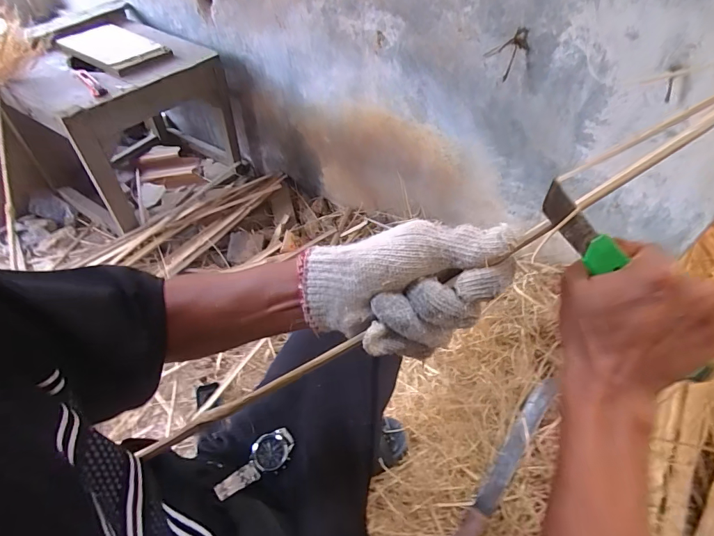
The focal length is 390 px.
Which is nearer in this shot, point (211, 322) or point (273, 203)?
point (211, 322)

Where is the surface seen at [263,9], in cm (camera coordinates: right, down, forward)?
(-24.1, -66.6, 101.2)

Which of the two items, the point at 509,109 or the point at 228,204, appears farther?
the point at 228,204

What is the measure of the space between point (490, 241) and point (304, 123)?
1.057 meters

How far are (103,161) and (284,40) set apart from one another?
0.562 metres

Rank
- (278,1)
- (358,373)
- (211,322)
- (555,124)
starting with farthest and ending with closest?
(278,1) > (555,124) > (358,373) > (211,322)

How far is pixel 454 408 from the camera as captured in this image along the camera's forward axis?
2.558 ft

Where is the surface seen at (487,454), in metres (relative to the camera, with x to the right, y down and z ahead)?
(0.234, 0.335, 0.705)

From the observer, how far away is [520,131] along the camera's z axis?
0.814 meters

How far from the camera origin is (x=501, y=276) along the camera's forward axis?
0.245m

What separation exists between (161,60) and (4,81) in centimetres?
37.7

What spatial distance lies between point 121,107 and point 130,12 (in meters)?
0.664

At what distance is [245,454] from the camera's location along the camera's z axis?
448mm

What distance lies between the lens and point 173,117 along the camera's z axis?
1582mm

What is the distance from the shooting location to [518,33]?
27.29 inches

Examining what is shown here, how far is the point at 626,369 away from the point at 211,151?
156.1cm

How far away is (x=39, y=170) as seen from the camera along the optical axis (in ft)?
4.137

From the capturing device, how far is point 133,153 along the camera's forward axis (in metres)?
1.549

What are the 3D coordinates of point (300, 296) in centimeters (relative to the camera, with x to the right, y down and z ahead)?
(-4.1, 2.1, 28.4)

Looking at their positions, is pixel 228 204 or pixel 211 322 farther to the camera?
pixel 228 204

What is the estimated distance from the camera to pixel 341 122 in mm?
1097

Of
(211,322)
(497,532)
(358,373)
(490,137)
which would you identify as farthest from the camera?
(490,137)

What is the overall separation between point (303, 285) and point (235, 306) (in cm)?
7.6
